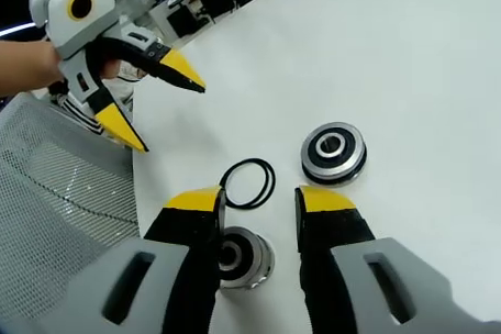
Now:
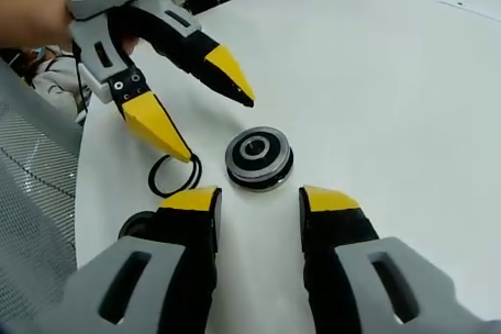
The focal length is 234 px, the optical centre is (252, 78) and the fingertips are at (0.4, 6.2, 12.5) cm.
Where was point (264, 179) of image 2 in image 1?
[341, 175]
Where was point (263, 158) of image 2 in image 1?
[340, 155]
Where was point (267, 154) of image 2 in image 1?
[344, 150]
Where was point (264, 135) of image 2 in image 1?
[338, 131]
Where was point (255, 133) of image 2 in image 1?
[328, 130]
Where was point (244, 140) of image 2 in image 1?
[318, 137]
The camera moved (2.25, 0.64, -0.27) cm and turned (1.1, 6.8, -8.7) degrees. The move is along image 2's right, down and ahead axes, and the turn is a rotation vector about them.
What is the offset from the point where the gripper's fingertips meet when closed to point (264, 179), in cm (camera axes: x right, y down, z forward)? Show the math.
In image 1: (341, 175)
Lens distortion: too large to triangulate
Estimated depth ≈ 12.8 cm
Right of the camera ≈ 0.7 cm
Down from the camera ≈ 5.9 cm
From the fingertips = (right, down, depth) - fingertips = (0.7, 5.9, 12.8) - (0.4, 6.2, 12.5) = (0.3, -0.3, 0.3) cm
If I closed now, would that point be between the fingertips? yes
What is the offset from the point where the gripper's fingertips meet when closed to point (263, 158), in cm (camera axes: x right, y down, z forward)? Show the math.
In image 1: (340, 155)
Lens distortion: too large to triangulate
Estimated depth ≈ 13.4 cm
Right of the camera ≈ 0.6 cm
Down from the camera ≈ 4.8 cm
From the fingertips = (right, down, depth) - fingertips = (0.6, 4.8, 13.4) - (0.4, 6.2, 12.5) = (0.2, -1.4, 0.9) cm
If I closed now, would that point be between the fingertips? maybe
